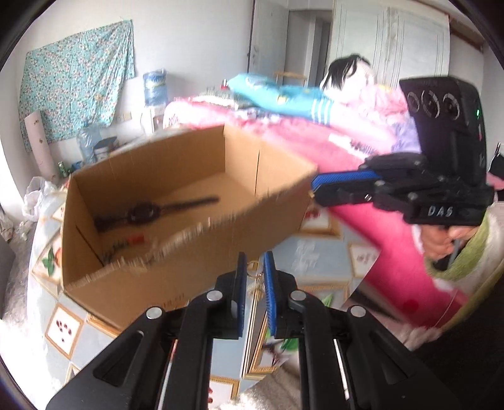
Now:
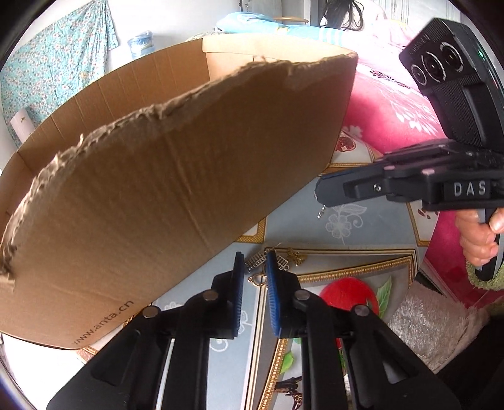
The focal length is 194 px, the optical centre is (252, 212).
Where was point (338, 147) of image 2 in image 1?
[306, 216]
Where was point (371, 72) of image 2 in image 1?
[350, 142]
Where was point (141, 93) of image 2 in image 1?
[177, 161]
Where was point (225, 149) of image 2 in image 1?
[248, 229]
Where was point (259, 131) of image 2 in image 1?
[261, 221]
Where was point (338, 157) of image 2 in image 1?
[306, 223]
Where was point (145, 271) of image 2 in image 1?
[201, 278]
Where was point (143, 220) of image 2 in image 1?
[214, 253]
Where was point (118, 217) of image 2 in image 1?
[207, 251]
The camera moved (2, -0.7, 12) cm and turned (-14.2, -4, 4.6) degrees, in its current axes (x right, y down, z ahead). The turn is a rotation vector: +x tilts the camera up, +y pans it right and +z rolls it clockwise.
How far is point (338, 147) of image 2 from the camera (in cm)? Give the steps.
Match in image 1: (306, 216)
Lens distortion: too large to triangulate
Depth ~ 19.3 cm
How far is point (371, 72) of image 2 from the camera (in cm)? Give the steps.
Match in image 1: (350, 142)
Lens distortion: too large to triangulate
Depth ~ 34.4 cm
